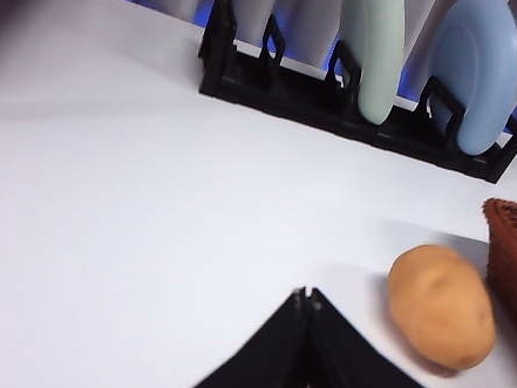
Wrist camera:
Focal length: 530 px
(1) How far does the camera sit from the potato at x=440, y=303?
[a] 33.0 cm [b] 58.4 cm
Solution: [a]
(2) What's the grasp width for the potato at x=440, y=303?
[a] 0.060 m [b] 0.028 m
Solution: [a]
